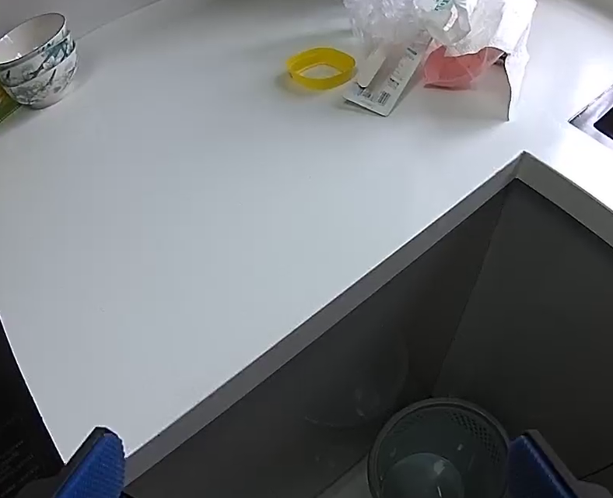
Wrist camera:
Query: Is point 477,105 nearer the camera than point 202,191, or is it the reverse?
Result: Point 202,191
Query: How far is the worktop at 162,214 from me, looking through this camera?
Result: About 41 centimeters
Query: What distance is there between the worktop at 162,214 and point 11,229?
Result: About 18 centimeters
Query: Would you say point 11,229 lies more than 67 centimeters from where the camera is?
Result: No
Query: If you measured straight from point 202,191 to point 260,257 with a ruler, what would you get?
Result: About 10 centimeters
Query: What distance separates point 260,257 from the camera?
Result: About 37 centimeters
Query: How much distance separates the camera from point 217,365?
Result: About 32 centimeters
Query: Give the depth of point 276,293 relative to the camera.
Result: About 35 centimeters
